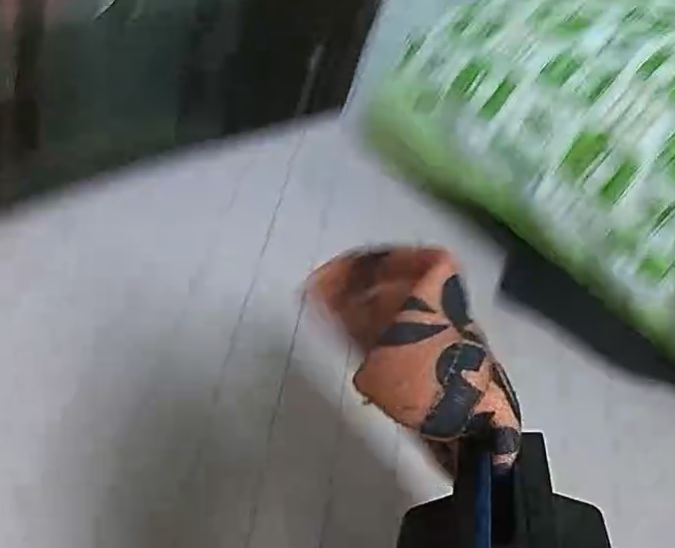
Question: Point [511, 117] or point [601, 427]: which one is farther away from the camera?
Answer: point [601, 427]

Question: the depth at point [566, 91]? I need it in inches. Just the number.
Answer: 10.1

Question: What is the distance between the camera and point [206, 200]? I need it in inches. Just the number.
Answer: 14.9

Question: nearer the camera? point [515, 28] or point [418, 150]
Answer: point [515, 28]

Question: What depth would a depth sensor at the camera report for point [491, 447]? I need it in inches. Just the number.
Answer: 4.1

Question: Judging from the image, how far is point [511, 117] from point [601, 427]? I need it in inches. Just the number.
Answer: 7.2

